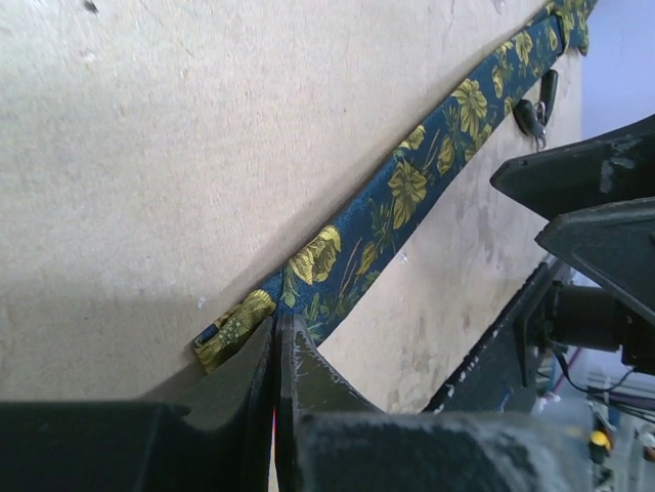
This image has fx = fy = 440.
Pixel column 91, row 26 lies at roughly 10.5cm from the camera.
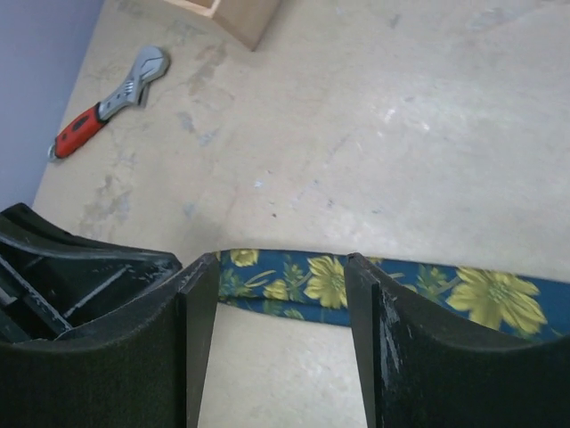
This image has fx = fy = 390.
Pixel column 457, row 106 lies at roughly 23.6cm from the camera.
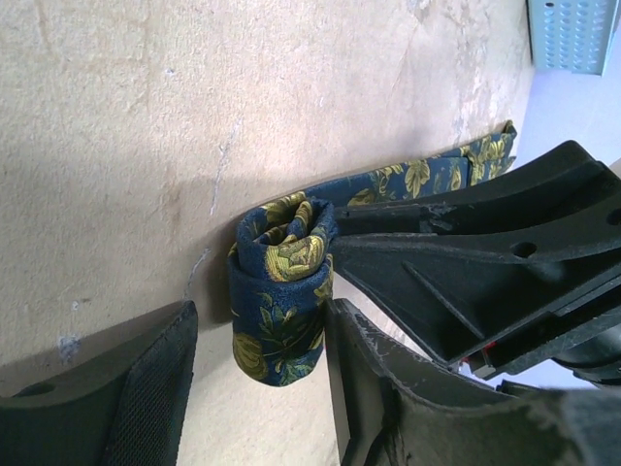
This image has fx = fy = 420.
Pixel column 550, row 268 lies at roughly 16.9cm from the camera.
